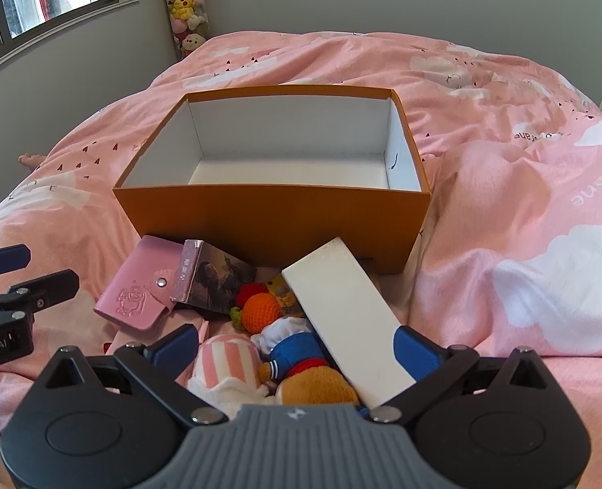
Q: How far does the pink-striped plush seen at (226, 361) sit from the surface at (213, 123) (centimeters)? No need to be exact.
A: 35 cm.
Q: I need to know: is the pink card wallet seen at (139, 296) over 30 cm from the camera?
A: No.
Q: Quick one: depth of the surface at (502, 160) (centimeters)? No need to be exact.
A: 27 cm.
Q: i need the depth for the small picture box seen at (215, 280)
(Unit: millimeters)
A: 269 mm.
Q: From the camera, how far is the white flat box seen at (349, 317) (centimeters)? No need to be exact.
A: 23 cm.
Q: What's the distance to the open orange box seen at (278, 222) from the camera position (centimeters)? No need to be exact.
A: 26 cm.
